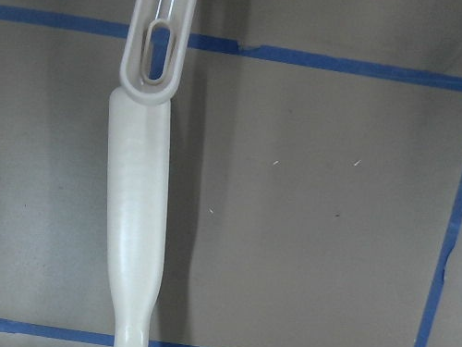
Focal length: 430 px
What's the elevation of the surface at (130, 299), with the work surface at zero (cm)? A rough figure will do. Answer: 6
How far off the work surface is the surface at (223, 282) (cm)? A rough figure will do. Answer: 0
